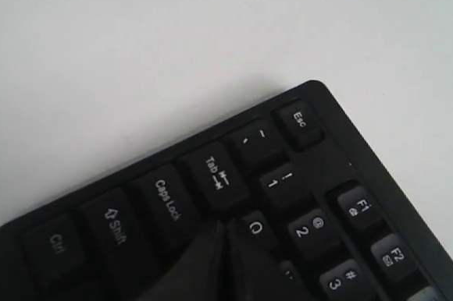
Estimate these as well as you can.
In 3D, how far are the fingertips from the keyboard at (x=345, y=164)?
The keyboard at (x=345, y=164) lies roughly 0.059m from the fingertips.
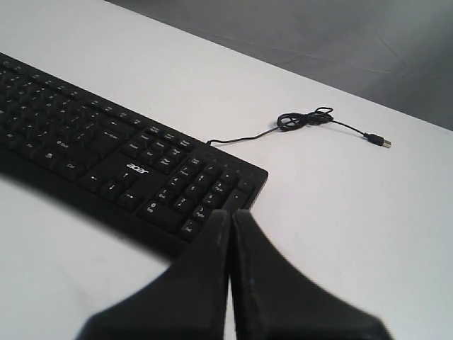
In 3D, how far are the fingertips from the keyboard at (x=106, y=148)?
The keyboard at (x=106, y=148) lies roughly 0.261m from the fingertips.
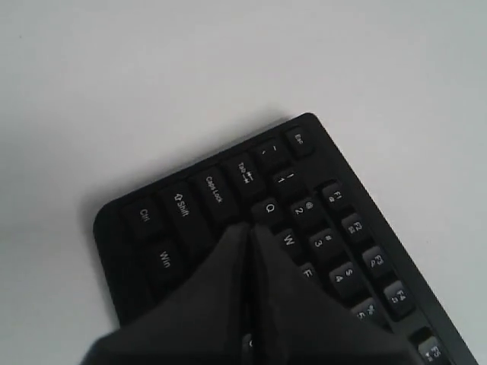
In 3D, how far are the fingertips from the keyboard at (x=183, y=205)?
The keyboard at (x=183, y=205) lies roughly 0.083m from the fingertips.
